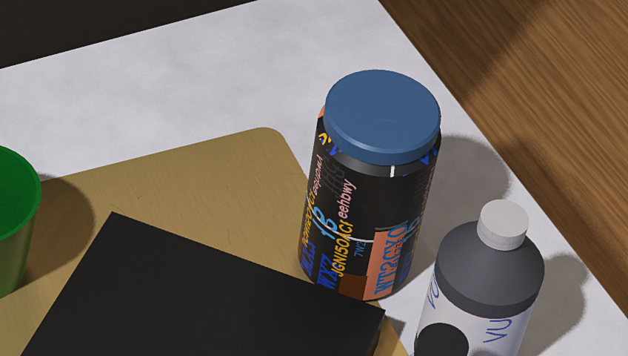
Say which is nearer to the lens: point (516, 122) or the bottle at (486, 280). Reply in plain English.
The nearer one is the bottle at (486, 280).

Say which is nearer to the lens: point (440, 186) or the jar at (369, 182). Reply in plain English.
The nearer one is the jar at (369, 182).

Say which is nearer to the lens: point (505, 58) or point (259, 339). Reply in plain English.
The nearer one is point (259, 339).

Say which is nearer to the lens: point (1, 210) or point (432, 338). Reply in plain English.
The nearer one is point (432, 338).

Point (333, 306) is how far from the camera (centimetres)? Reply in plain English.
It's about 96.7cm away.

